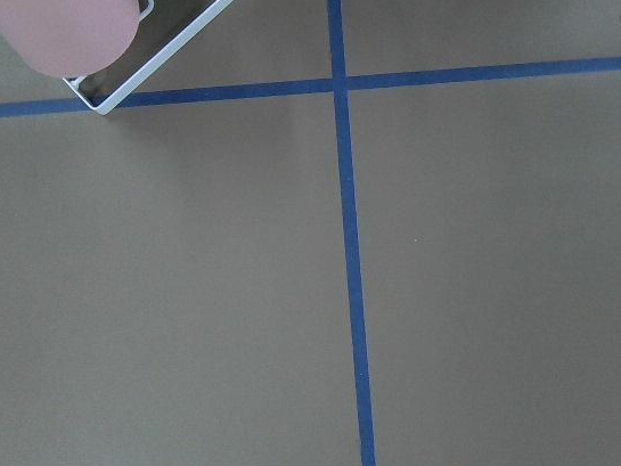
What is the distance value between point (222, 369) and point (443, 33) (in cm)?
28.6

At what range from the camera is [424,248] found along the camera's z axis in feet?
1.224

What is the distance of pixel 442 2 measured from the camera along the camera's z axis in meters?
0.379

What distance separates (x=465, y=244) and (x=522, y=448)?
148mm

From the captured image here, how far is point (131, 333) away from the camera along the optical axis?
37.6cm

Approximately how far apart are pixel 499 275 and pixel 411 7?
201mm

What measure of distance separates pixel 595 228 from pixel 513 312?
0.084 m

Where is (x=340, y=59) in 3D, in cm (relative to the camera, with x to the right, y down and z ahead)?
(2.1, -12.4, 37.9)

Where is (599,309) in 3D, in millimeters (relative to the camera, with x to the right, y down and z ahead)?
(204, 54, 368)

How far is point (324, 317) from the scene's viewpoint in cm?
37.3

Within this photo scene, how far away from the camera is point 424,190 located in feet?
1.228

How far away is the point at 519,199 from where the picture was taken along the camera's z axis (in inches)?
14.66

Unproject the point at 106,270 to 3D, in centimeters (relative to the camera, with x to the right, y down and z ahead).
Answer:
(-14.4, 2.7, 37.8)

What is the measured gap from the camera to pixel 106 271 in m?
0.378

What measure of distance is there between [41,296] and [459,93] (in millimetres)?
329

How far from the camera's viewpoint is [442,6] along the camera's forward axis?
378 mm

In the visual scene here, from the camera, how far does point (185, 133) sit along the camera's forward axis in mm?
380

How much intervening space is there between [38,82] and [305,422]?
1.008 feet
